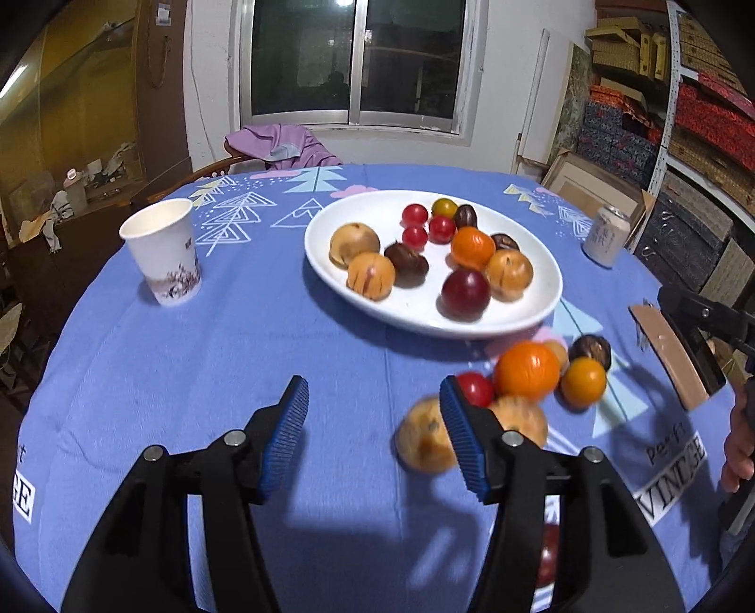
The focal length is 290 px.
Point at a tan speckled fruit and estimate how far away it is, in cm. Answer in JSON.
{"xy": [371, 271], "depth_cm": 21.9}
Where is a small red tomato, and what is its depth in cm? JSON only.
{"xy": [478, 390], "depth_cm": 15.8}
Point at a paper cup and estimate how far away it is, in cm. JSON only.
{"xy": [158, 235], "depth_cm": 17.4}
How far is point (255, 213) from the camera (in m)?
0.369
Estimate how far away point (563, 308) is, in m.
0.262
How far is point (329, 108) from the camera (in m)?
1.160
